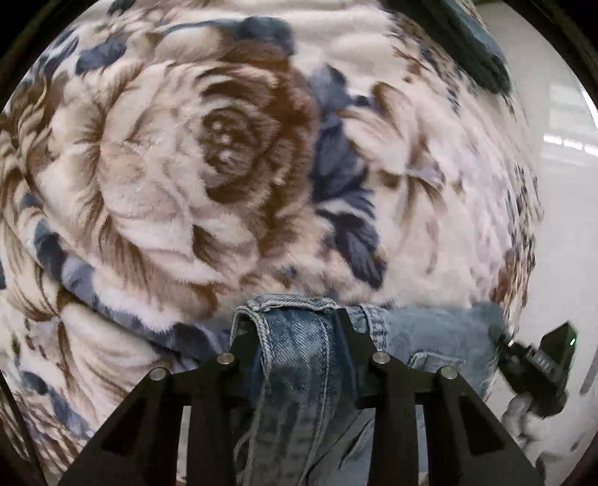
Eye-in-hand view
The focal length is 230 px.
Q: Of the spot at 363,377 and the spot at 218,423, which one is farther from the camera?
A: The spot at 363,377, by depth.
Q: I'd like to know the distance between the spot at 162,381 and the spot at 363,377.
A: Around 0.068 meters.
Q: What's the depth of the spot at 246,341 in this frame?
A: About 0.086 meters from the camera.
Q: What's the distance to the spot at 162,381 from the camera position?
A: I'd say 0.057 meters.
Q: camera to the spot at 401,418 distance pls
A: 0.046 meters from the camera.
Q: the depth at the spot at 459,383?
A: Roughly 0.056 meters from the viewpoint.
